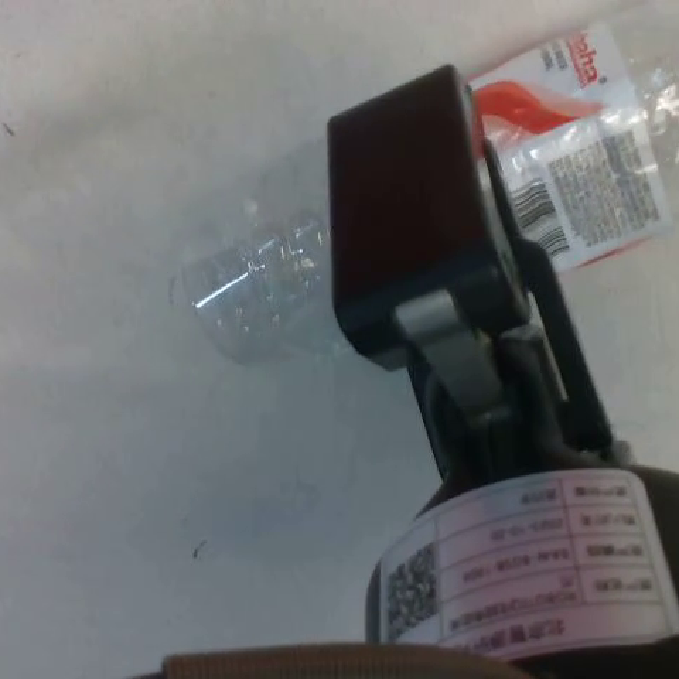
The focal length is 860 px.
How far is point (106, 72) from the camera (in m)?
0.290
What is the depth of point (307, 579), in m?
0.482
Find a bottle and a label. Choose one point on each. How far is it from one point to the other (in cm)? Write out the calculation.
Bottle: pixel (624, 126), depth ≈ 24.2 cm
Label: pixel (560, 112), depth ≈ 24.6 cm
Difference in the image plane ≈ 1.8 cm
Depth difference = 24.6 − 24.2 = 0.4 cm
Straight-line distance = √(difference in the image plane² + depth difference²) = √(1.8² + 0.4²) = 1.8 cm
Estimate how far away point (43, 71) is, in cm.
28.9
